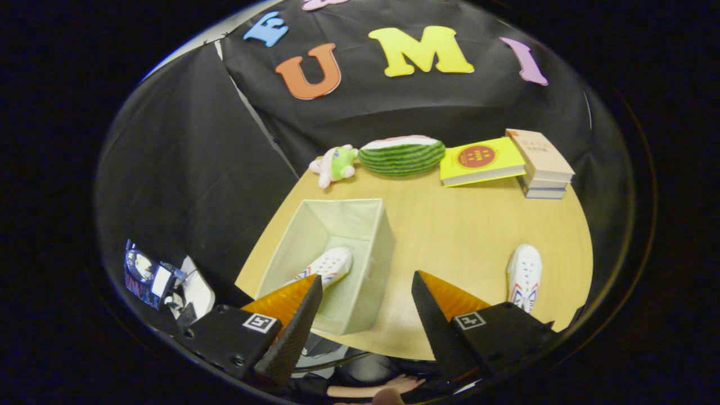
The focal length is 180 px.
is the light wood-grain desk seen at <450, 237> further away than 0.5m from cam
no

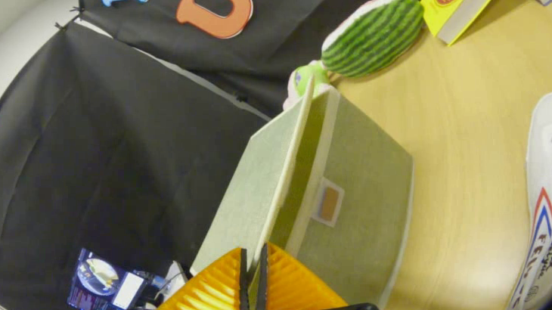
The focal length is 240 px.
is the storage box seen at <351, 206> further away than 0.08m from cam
yes

